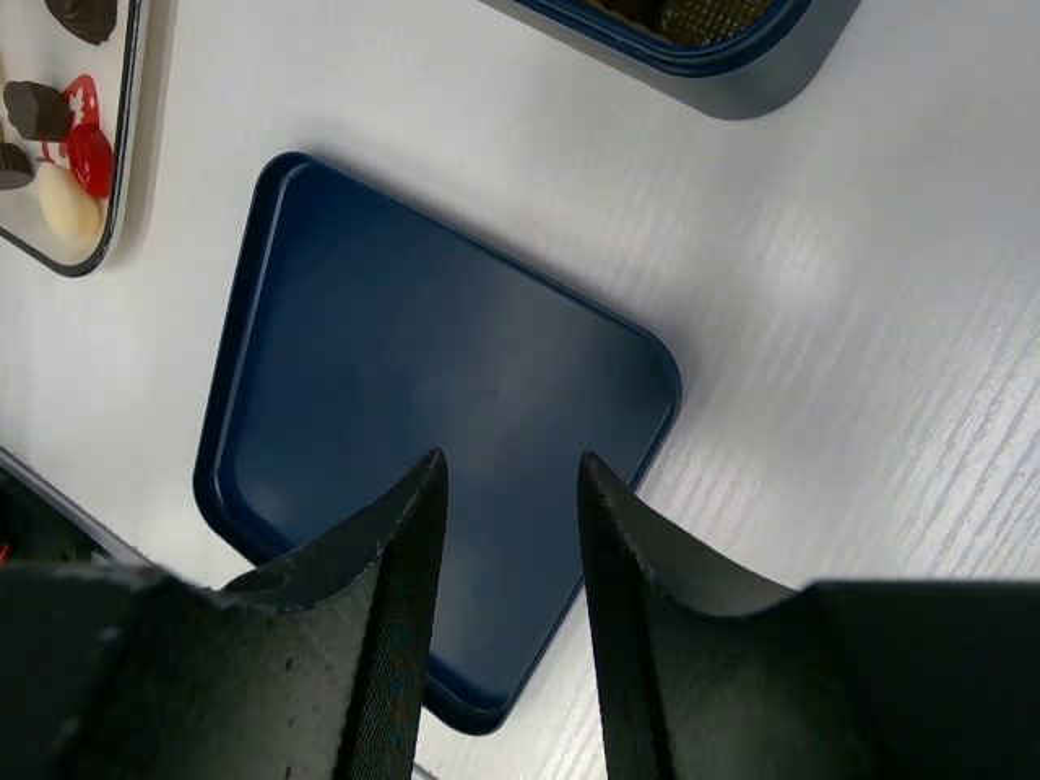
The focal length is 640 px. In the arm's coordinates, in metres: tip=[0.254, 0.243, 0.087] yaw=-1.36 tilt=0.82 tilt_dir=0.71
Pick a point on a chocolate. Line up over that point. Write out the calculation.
Chocolate: at (38, 109)
Where the gripper would land: (613, 410)
Offset right in the picture ~ -0.273 m
Offset up in the picture ~ 0.120 m
Picture right, in the arm's axes = (cos(yaw), sin(yaw)) = (cos(-1.36), sin(-1.36)) = (0.209, -0.978)
Picture up, in the arm's axes = (-sin(yaw), cos(yaw)) = (0.978, 0.209)
Move = offset right * picture right + offset up * picture up = -0.273 * (0.209, -0.978) + 0.120 * (0.978, 0.209) = (0.060, 0.292) m
Goal = tip + move = (0.254, 0.243) + (0.060, 0.292) = (0.314, 0.535) m
Length of the move = sqrt(0.060**2 + 0.292**2) = 0.298 m
Lined up already (within 0.02 m)? 0.298 >= 0.02, so no
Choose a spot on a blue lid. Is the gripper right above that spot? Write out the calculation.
Blue lid: at (384, 340)
Where the gripper would land: (613, 410)
Offset right in the picture ~ -0.095 m
Offset up in the picture ~ 0.019 m
Picture right, in the arm's axes = (cos(yaw), sin(yaw)) = (cos(-1.36), sin(-1.36)) = (0.209, -0.978)
Picture up, in the arm's axes = (-sin(yaw), cos(yaw)) = (0.978, 0.209)
Move = offset right * picture right + offset up * picture up = -0.095 * (0.209, -0.978) + 0.019 * (0.978, 0.209) = (-0.001, 0.097) m
Goal = tip + move = (0.254, 0.243) + (-0.001, 0.097) = (0.253, 0.340) m
Length of the move = sqrt((-0.001)**2 + 0.097**2) = 0.097 m
Lined up (within 0.02 m)? 0.097 >= 0.02, so no
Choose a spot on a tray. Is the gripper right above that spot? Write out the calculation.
Tray: at (41, 52)
Where the gripper would land: (613, 410)
Offset right in the picture ~ -0.290 m
Offset up in the picture ~ 0.150 m
Picture right, in the arm's axes = (cos(yaw), sin(yaw)) = (cos(-1.36), sin(-1.36)) = (0.209, -0.978)
Picture up, in the arm's axes = (-sin(yaw), cos(yaw)) = (0.978, 0.209)
Move = offset right * picture right + offset up * picture up = -0.290 * (0.209, -0.978) + 0.150 * (0.978, 0.209) = (0.086, 0.315) m
Goal = tip + move = (0.254, 0.243) + (0.086, 0.315) = (0.340, 0.558) m
Length of the move = sqrt(0.086**2 + 0.315**2) = 0.327 m
Lined up (within 0.02 m)? 0.327 >= 0.02, so no
